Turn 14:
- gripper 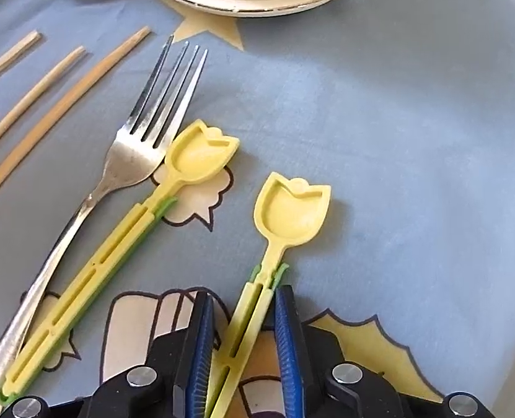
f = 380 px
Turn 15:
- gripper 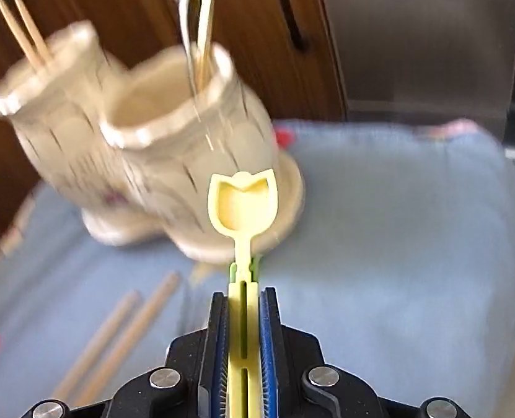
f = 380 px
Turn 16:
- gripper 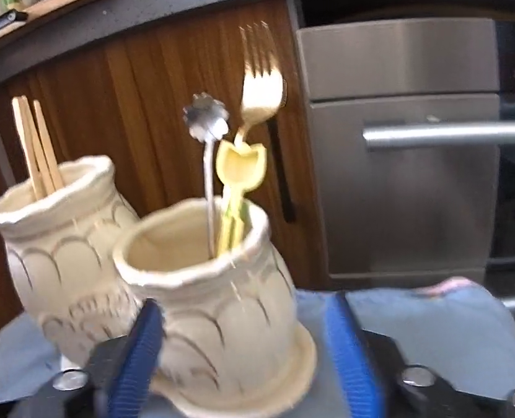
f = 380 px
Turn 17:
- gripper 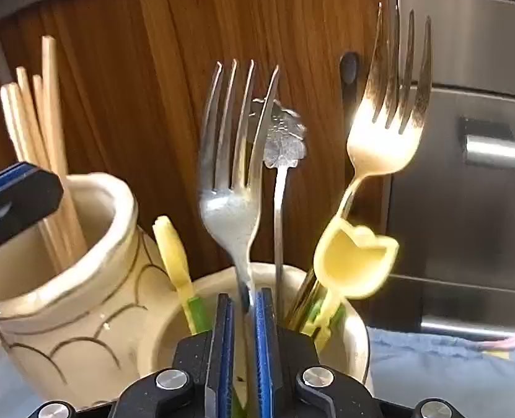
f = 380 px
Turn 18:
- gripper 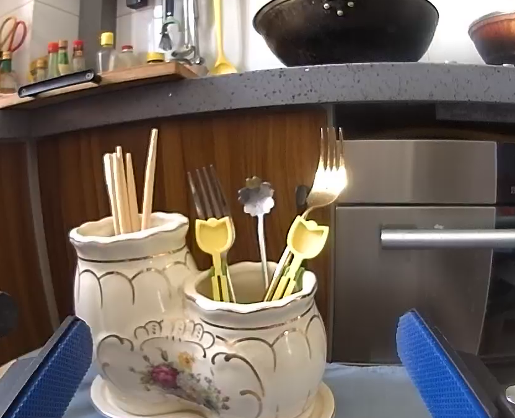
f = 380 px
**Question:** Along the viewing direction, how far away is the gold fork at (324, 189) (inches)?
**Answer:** 10.8 inches

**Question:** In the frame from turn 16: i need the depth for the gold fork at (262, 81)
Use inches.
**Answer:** 8.3 inches

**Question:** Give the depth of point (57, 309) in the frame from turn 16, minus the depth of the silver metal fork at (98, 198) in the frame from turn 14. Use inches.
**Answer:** 1.7 inches

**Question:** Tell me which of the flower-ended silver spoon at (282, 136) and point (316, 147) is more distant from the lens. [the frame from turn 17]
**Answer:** point (316, 147)

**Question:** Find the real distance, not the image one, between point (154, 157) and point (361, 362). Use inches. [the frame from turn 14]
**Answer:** 4.2 inches

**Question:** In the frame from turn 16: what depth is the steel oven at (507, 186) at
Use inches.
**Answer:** 14.0 inches

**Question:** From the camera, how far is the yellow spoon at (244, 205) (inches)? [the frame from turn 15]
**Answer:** 5.2 inches

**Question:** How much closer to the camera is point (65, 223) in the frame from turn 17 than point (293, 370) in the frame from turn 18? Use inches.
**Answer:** 1.6 inches

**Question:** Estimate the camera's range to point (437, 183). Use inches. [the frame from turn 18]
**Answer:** 16.1 inches

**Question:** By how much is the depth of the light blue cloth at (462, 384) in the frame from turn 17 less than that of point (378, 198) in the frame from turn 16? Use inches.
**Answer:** 8.1 inches

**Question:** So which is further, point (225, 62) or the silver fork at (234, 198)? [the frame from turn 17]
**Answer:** point (225, 62)

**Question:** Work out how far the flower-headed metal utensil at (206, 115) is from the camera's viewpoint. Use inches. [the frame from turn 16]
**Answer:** 8.8 inches

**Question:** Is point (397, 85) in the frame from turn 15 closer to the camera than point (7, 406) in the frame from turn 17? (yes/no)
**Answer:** no

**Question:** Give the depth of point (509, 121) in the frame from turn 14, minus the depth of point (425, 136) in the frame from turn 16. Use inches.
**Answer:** -6.8 inches

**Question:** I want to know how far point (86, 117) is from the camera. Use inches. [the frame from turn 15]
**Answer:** 7.9 inches

